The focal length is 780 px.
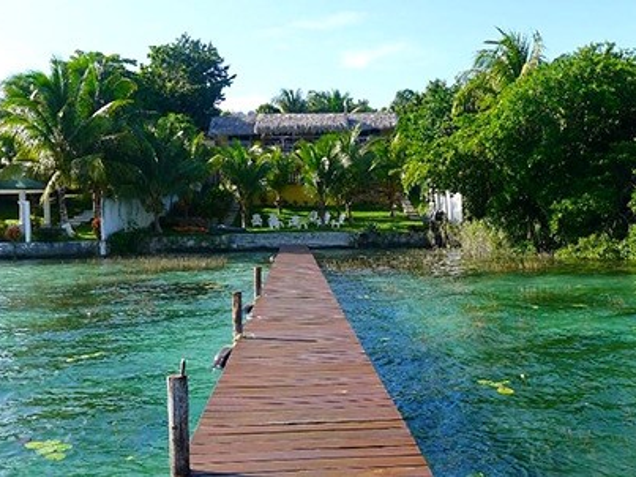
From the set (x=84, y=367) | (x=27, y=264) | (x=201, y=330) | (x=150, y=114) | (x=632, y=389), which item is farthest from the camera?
(x=150, y=114)

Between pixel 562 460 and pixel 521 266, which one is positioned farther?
pixel 521 266

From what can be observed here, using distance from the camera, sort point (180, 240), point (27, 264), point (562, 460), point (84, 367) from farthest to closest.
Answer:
point (180, 240) > point (27, 264) > point (84, 367) > point (562, 460)

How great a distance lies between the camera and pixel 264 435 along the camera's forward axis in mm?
5771

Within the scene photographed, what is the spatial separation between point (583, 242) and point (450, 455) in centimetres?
1982

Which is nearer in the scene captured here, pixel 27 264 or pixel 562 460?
pixel 562 460

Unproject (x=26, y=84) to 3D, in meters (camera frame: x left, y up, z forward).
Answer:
(11.93, 6.29, 31.96)

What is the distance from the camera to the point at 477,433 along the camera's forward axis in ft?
24.5

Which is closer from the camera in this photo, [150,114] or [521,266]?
[521,266]

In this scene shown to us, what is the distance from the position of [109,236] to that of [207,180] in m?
11.0

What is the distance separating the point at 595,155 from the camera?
26.3 m

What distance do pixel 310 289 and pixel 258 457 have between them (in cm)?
937

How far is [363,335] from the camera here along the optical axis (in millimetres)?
12771

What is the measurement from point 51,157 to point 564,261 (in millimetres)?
18766

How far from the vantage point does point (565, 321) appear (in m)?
13.4

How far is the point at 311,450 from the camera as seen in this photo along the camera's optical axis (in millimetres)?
5426

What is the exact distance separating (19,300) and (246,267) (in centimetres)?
858

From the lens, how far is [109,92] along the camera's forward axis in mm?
33653

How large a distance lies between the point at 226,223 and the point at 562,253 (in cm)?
1809

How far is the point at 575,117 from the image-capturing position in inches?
1021

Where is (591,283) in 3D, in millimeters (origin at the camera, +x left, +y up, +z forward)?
(-6456, -1064, 18449)

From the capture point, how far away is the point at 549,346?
37.0 feet

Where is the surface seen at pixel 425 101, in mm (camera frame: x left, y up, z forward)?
(-5136, 6532, 37360)
